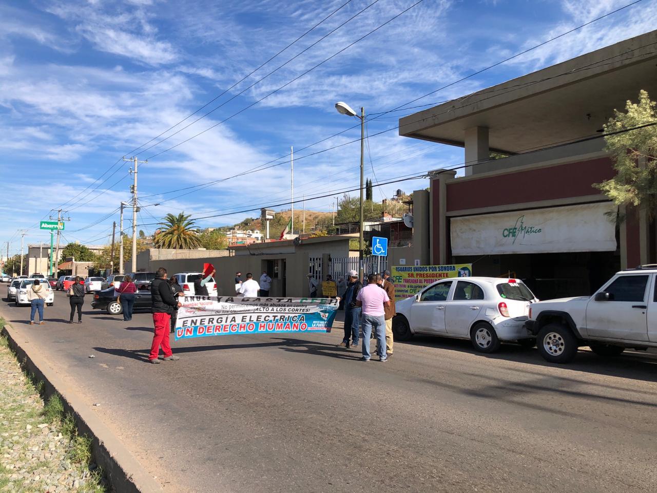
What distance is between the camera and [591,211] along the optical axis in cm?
1482

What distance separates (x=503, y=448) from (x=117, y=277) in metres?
34.6

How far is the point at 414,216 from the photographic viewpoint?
19.9 meters

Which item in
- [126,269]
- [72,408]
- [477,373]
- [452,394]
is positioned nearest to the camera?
[72,408]

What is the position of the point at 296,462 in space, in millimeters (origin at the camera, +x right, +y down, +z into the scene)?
(-287, 1969, 4730)

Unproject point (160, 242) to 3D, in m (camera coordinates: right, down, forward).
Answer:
(-17.37, -0.40, 53.69)

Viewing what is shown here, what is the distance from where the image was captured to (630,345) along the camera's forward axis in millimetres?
9094

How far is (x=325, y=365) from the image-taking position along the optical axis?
9.45 meters

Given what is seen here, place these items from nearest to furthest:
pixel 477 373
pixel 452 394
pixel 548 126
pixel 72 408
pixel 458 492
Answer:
pixel 458 492 < pixel 72 408 < pixel 452 394 < pixel 477 373 < pixel 548 126

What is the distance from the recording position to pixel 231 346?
39.0ft

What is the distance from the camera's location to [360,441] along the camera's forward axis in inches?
207

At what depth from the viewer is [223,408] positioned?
260 inches

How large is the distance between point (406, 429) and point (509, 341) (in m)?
6.09

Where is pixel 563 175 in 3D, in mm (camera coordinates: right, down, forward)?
(6951, -2089, 15383)

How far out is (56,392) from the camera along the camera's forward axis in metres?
6.61

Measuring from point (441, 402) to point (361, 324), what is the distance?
3.43 m

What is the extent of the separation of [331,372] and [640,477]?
5.14m

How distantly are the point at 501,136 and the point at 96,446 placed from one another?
2036cm

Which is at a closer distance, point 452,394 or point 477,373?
point 452,394

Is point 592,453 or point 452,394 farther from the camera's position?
point 452,394

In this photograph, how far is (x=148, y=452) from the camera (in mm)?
5043

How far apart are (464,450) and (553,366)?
556 centimetres

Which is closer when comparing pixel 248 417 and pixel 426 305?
pixel 248 417
